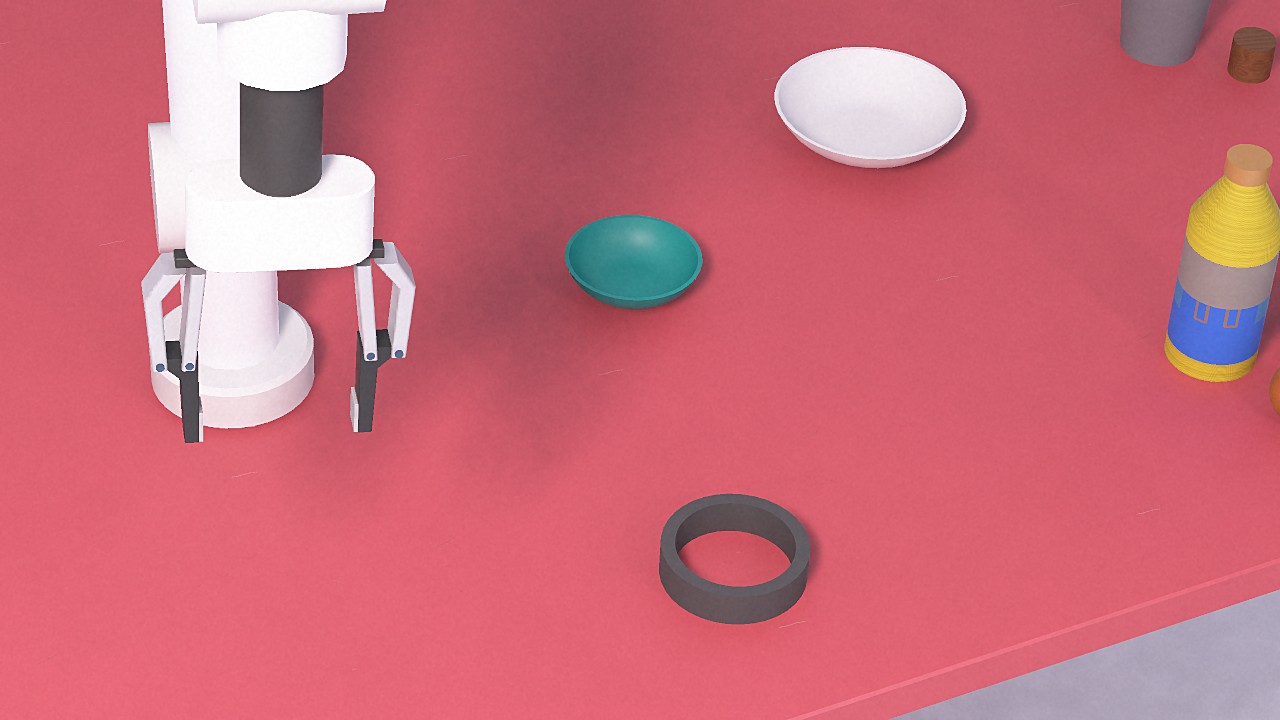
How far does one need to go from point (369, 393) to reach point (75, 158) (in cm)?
70.8

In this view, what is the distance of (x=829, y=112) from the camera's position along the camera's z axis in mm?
2451

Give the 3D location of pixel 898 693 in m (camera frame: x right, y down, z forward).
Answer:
(0.158, 0.204, 2.009)

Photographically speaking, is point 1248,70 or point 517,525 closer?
point 517,525

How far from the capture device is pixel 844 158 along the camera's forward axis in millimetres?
2370

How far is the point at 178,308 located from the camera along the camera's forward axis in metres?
2.195

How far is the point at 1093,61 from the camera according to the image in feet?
8.283

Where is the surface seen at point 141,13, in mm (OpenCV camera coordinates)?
(-382, -265, 2518)

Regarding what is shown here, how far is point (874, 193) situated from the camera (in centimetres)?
238.4

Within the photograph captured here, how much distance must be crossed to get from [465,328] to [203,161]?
0.271 meters

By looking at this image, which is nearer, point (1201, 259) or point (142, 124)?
point (1201, 259)

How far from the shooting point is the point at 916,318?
2.276 meters

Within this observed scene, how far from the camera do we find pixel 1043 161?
242.3 centimetres

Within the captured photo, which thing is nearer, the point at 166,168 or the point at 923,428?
the point at 166,168

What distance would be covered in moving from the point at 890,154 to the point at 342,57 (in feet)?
2.875

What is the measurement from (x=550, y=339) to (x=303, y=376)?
18.0 centimetres

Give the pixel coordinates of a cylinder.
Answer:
(1251,55)

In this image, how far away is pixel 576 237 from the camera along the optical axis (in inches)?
90.04
